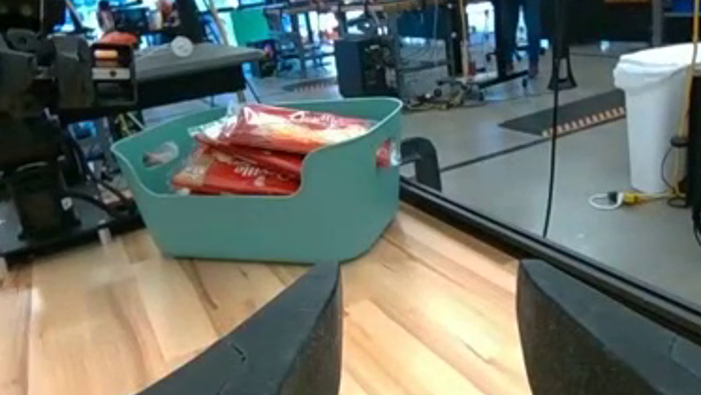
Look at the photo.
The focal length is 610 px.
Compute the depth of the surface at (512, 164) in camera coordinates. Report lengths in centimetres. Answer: Roughly 310.1 cm.
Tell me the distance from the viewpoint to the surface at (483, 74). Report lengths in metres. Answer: Roughly 4.651 m.
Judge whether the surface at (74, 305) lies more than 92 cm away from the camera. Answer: No.
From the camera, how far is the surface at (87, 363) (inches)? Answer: Roughly 18.4 in.
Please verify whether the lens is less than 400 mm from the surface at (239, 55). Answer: No.
